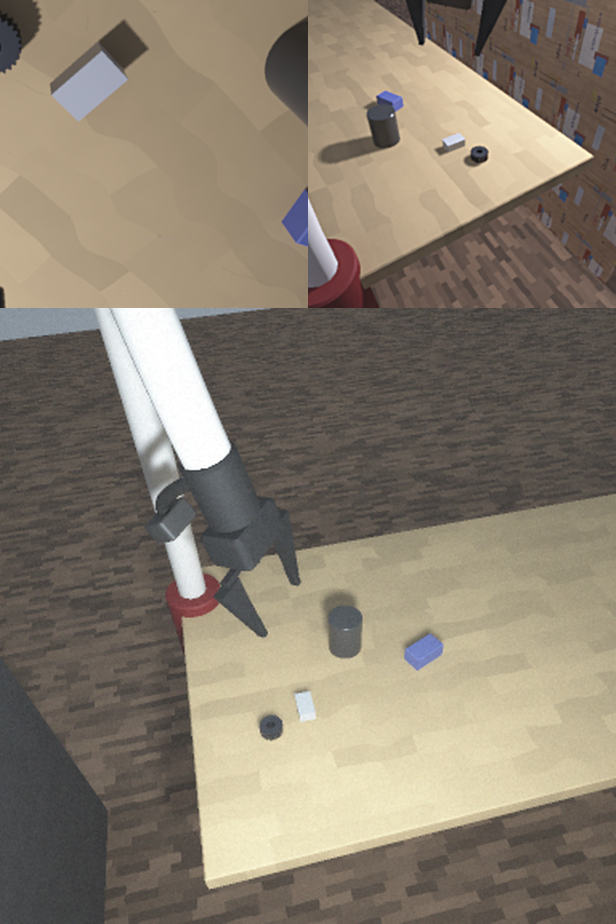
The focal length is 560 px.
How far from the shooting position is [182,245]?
0.376 meters

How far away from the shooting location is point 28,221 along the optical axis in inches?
13.38

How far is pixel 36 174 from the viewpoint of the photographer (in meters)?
0.324

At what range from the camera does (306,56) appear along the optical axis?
287 mm

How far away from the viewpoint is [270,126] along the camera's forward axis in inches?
13.53

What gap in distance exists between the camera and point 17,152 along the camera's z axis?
315 millimetres
